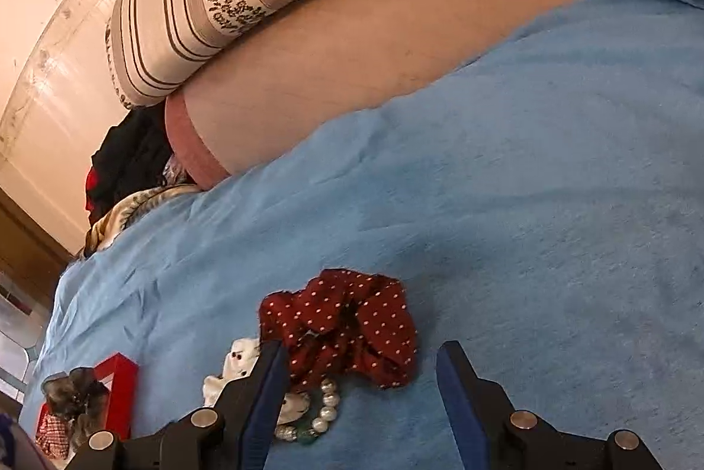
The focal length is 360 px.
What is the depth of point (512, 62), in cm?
33.7
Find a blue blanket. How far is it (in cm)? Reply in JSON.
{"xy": [546, 204], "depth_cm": 21.4}
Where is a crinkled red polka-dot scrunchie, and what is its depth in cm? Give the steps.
Pixel: (349, 321)
Opposite edges: (260, 331), (413, 326)
Size in the image = sqrt((413 - 260)^2 + (331 - 326)^2) = 153 px
True size: about 8.9 cm
Depth = focal length * true size / size in the image = 360 * 8.9 / 153 = 20.9 cm
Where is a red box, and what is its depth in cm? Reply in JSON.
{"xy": [116, 372], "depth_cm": 31.1}
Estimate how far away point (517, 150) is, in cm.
25.6
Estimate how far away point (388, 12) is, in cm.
39.5
